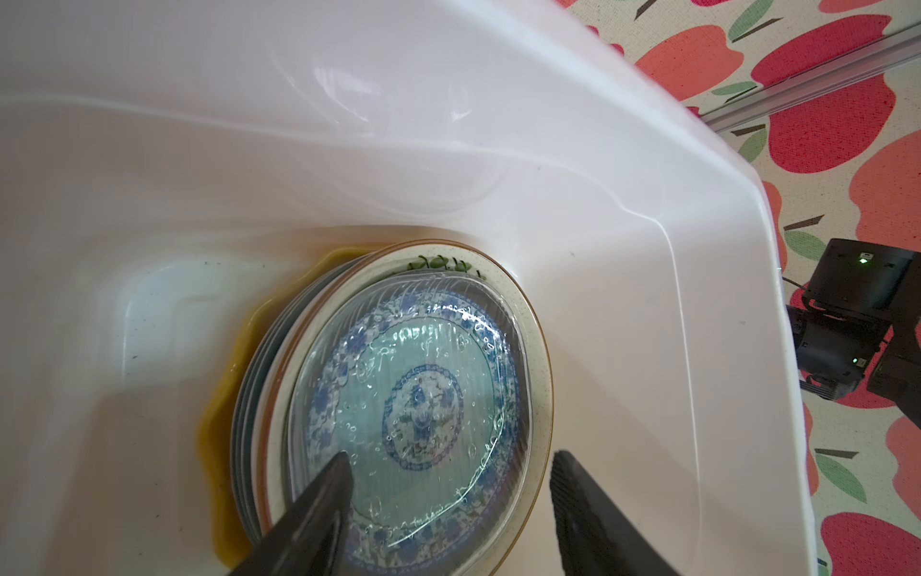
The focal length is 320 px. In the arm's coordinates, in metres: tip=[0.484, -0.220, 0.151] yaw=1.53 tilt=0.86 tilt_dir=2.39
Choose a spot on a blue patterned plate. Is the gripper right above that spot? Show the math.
Blue patterned plate: at (410, 392)
Going straight down, the gripper lands at: (356, 413)
Offset right in the picture ≈ 0.030 m
Offset up in the picture ≈ 0.006 m
Picture right, in the arm's axes = (cos(yaw), sin(yaw)) = (cos(1.53), sin(1.53)) = (0.041, 0.999)
Picture up, in the arm's axes = (-sin(yaw), cos(yaw)) = (-0.999, 0.041)
Move = offset right * picture right + offset up * picture up = 0.030 * (0.041, 0.999) + 0.006 * (-0.999, 0.041) = (-0.005, 0.030) m
Goal = tip + move = (0.484, -0.220) + (-0.005, 0.030) = (0.479, -0.190) m
Length of the move = sqrt((-0.005)^2 + 0.030^2) = 0.030 m
Lined up (within 0.02 m)? 0.030 >= 0.02, so no
